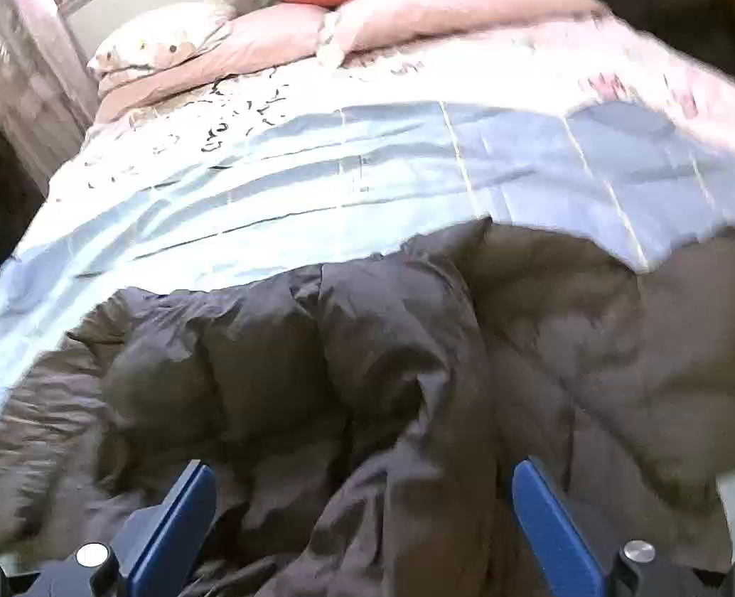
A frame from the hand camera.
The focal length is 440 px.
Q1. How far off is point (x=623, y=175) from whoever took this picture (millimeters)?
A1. Roughly 469 millimeters from the viewpoint.

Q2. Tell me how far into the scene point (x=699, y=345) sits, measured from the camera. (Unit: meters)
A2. About 0.258 meters from the camera.

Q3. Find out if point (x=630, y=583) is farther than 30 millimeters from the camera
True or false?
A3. true

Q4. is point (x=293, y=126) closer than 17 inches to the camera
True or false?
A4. false

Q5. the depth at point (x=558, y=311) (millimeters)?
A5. Depth: 334 millimeters.

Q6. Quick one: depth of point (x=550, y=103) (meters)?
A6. 0.596 meters, roughly.

